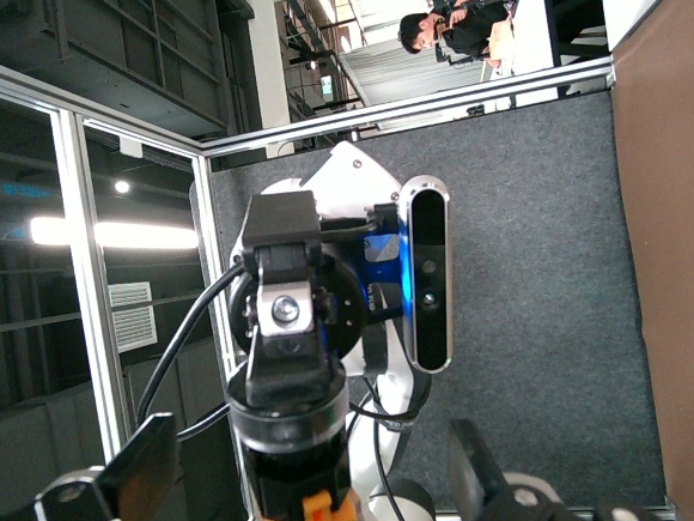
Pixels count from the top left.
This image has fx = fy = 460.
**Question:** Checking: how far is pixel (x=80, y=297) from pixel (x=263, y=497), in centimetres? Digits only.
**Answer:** 85.6

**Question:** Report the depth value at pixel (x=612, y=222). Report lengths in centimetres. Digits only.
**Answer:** 122.2

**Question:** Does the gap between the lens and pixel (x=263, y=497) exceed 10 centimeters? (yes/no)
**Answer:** yes

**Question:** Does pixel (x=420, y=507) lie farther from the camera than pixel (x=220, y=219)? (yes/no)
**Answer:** no

